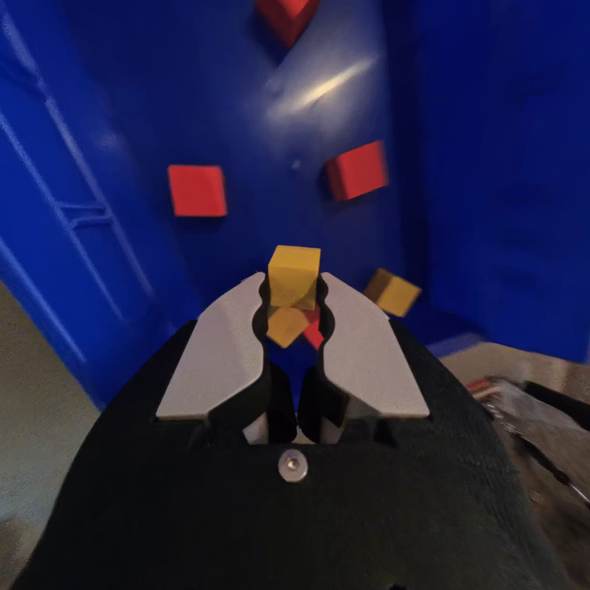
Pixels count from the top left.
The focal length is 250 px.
Range to the blue bin at (96, 159) (cm)?

Approx. 11.1 cm.

distance from camera to the yellow cube at (293, 271) (cm)?

Approx. 12.3 cm.

Need depth of the point at (167, 380) from the camera. Give it in cm.

Approx. 7.1 cm.

Of the two, the point at (77, 405) and the point at (564, 68), which is closest to the camera?

The point at (564, 68).

Tell me how far into the scene the point at (450, 337) sits, measured from the camera. Give it in cm.

Approx. 17.4 cm.

Am I right that the point at (550, 365) is closer to the camera than the point at (556, 133), or not?

No.

How far is the point at (359, 97) from me, looking through this camera (cm)?

Approx. 15.5 cm.

